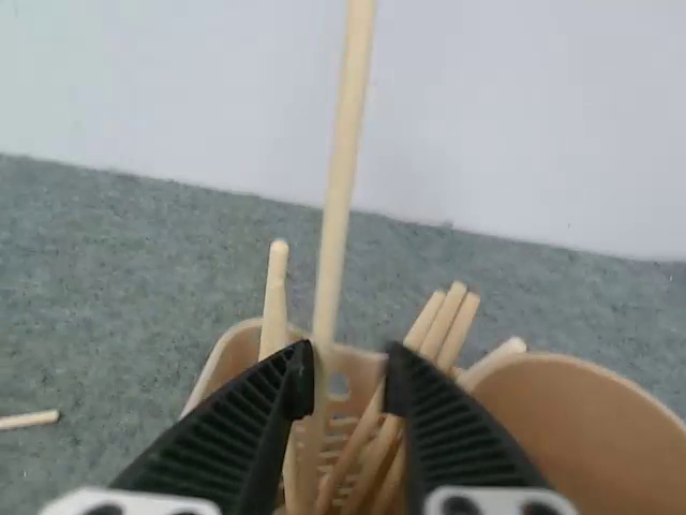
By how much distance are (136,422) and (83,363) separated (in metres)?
0.053

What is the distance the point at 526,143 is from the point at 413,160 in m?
0.097

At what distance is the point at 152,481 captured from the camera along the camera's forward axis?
0.079 meters

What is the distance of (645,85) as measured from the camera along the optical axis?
1.233 ft

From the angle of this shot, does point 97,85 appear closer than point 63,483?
No

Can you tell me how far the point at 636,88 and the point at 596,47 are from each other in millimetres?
52

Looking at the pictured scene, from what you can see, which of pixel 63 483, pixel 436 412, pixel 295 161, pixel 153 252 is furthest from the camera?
pixel 295 161

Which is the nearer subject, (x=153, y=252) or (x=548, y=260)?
(x=153, y=252)

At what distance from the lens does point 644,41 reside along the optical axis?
0.352 m

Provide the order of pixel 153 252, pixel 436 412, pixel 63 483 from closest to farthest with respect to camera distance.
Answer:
pixel 436 412
pixel 63 483
pixel 153 252

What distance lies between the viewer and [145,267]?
0.349 meters

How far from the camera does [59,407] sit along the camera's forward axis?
0.273 metres

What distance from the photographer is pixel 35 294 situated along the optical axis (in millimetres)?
318

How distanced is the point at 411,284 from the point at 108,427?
0.749 ft

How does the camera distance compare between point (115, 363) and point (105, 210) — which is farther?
point (105, 210)

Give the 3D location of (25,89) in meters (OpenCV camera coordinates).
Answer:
(-0.264, -0.136, 0.390)

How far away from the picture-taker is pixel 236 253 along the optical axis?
37.3cm

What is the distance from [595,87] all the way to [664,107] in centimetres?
6.3

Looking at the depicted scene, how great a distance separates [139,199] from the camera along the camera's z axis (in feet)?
1.292

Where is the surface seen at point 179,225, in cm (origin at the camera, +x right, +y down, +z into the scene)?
(-13.6, -2.6, 38.2)

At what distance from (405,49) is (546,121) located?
0.133 meters

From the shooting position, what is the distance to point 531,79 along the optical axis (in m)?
0.375

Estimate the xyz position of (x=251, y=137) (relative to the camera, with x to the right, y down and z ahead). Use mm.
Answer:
(-86, -104, 417)
